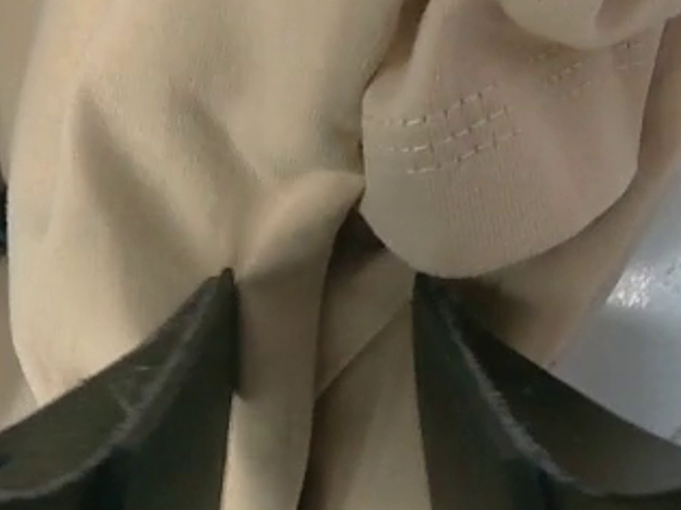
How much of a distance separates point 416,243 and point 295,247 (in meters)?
0.024

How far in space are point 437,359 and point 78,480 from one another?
6.3cm

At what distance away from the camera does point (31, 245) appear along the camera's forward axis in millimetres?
163

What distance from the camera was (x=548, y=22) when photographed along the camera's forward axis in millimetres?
98

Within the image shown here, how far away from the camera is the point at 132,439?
0.081 meters

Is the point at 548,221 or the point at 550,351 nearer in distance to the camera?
the point at 548,221

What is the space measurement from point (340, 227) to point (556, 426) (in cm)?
6.1

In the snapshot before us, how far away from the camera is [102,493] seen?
0.065 metres

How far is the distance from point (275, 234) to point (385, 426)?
4.5cm

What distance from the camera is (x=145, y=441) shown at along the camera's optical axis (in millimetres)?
81

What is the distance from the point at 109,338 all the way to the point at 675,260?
9.7 cm

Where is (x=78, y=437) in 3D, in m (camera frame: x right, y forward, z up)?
(-0.025, 0.083, -0.017)

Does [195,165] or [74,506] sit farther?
[195,165]

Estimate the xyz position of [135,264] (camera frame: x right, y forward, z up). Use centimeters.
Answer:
(-3.5, 14.7, -0.1)

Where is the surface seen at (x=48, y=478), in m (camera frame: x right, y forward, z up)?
(-0.022, 0.066, -0.017)

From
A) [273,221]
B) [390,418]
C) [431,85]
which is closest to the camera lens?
[431,85]

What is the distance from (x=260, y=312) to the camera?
0.138 m

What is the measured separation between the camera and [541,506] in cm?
6.2

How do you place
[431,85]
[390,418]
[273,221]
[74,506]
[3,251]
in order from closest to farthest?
[74,506] → [431,85] → [273,221] → [390,418] → [3,251]

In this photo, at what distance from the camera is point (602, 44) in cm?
10.1

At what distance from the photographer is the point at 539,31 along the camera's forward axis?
10.1cm

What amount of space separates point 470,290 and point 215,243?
4.2 cm

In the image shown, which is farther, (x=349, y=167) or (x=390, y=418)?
(x=390, y=418)
